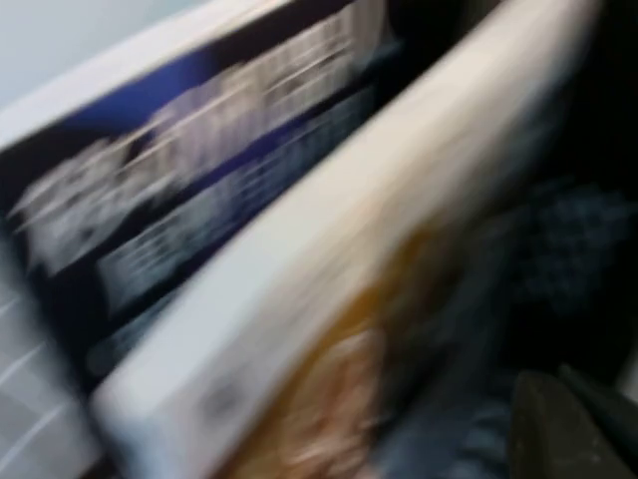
the spot at pixel (629, 439) distance from viewpoint = 90 mm
depth reading for the spot at pixel (598, 400) = 100 mm
the spot at pixel (20, 122) depth from viewpoint = 156 mm
closest between the spot at pixel (106, 59) and the spot at pixel (90, 53) = the spot at pixel (106, 59)
